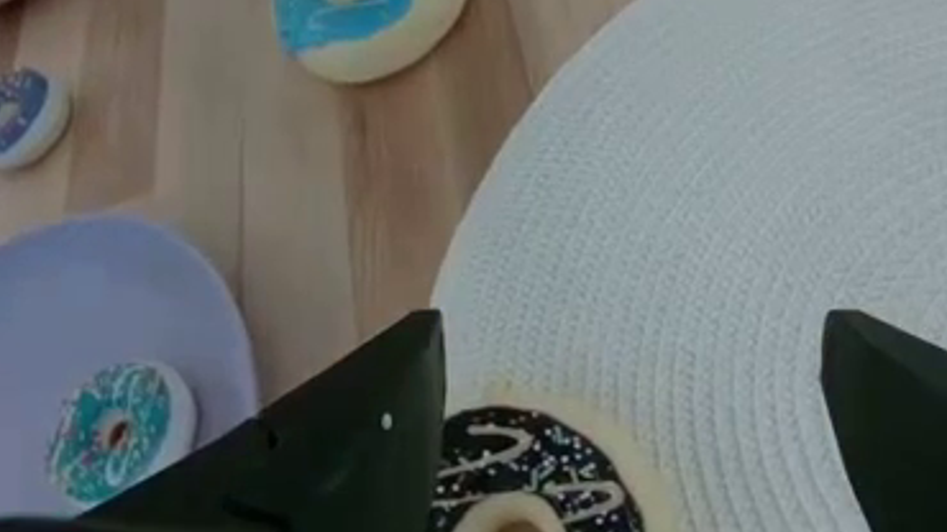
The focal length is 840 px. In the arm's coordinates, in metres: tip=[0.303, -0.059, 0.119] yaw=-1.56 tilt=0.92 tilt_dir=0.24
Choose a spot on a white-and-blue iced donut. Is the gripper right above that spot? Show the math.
White-and-blue iced donut: at (367, 14)
Where the gripper would land: (739, 518)
Gap right in the image ~ -0.114 m
Gap up in the image ~ 0.177 m
Image right, in the arm's axes = (cos(yaw), sin(yaw)) = (cos(-1.56), sin(-1.56)) = (0.011, -1.000)
Image up, in the arm's axes = (-sin(yaw), cos(yaw)) = (1.000, 0.011)
Move = gap right * image right + gap up * image up = -0.114 * (0.011, -1.000) + 0.177 * (1.000, 0.011) = (0.176, 0.116) m
Target = tip + move = (0.303, -0.059) + (0.176, 0.116) = (0.479, 0.057) m
Length of the move = sqrt(0.176**2 + 0.116**2) = 0.211 m
Lined up (within 0.02 m)? 0.211 >= 0.02, so no
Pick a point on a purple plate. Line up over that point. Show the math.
Purple plate: at (95, 295)
Where the gripper would land: (739, 518)
Gap right in the image ~ -0.228 m
Gap up in the image ~ 0.089 m
Image right, in the arm's axes = (cos(yaw), sin(yaw)) = (cos(-1.56), sin(-1.56)) = (0.011, -1.000)
Image up, in the arm's axes = (-sin(yaw), cos(yaw)) = (1.000, 0.011)
Move = gap right * image right + gap up * image up = -0.228 * (0.011, -1.000) + 0.089 * (1.000, 0.011) = (0.086, 0.229) m
Target = tip + move = (0.303, -0.059) + (0.086, 0.229) = (0.389, 0.170) m
Length of the move = sqrt(0.086**2 + 0.229**2) = 0.245 m
Already lined up (within 0.02 m)? 0.245 >= 0.02, so no
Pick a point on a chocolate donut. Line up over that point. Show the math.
Chocolate donut: at (543, 471)
Where the gripper would land: (739, 518)
Gap right in the image ~ -0.045 m
Gap up in the image ~ 0.008 m
Image right, in the arm's axes = (cos(yaw), sin(yaw)) = (cos(-1.56), sin(-1.56)) = (0.011, -1.000)
Image up, in the arm's axes = (-sin(yaw), cos(yaw)) = (1.000, 0.011)
Move = gap right * image right + gap up * image up = -0.045 * (0.011, -1.000) + 0.008 * (1.000, 0.011) = (0.008, 0.045) m
Target = tip + move = (0.303, -0.059) + (0.008, 0.045) = (0.311, -0.014) m
Length of the move = sqrt(0.008**2 + 0.045**2) = 0.046 m
Already lined up (within 0.02 m)? 0.046 >= 0.02, so no
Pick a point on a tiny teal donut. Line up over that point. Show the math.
Tiny teal donut: at (124, 436)
Where the gripper would land: (739, 518)
Gap right in the image ~ -0.191 m
Gap up in the image ~ 0.032 m
Image right, in the arm's axes = (cos(yaw), sin(yaw)) = (cos(-1.56), sin(-1.56)) = (0.011, -1.000)
Image up, in the arm's axes = (-sin(yaw), cos(yaw)) = (1.000, 0.011)
Move = gap right * image right + gap up * image up = -0.191 * (0.011, -1.000) + 0.032 * (1.000, 0.011) = (0.030, 0.191) m
Target = tip + move = (0.303, -0.059) + (0.030, 0.191) = (0.333, 0.132) m
Length of the move = sqrt(0.030**2 + 0.191**2) = 0.193 m
Already lined up (within 0.02 m)? 0.193 >= 0.02, so no
